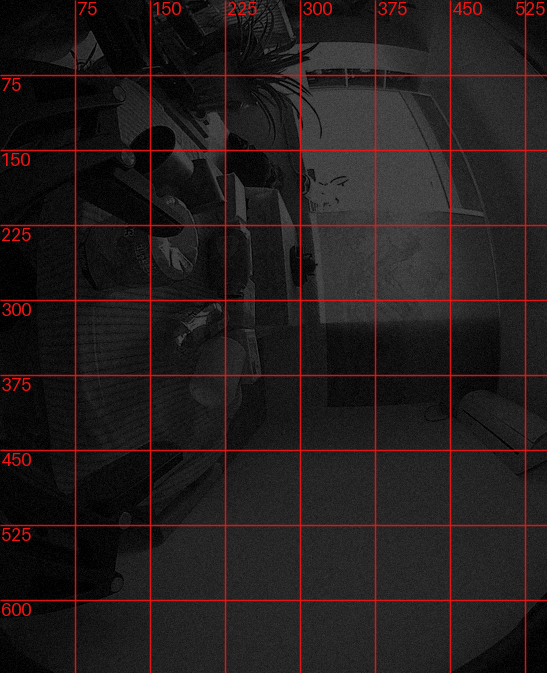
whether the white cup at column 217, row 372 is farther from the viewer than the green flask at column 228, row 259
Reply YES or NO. NO
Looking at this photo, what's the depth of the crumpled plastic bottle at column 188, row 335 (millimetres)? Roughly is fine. 300
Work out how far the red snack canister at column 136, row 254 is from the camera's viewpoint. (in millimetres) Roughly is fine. 183
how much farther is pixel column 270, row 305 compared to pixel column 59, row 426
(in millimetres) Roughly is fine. 1006
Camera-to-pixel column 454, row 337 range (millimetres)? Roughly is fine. 1521
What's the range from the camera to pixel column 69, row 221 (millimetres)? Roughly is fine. 202
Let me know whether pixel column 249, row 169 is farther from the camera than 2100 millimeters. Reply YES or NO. NO
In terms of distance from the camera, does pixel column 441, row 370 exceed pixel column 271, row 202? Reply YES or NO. YES
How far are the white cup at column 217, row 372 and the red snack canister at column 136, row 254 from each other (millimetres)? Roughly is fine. 231
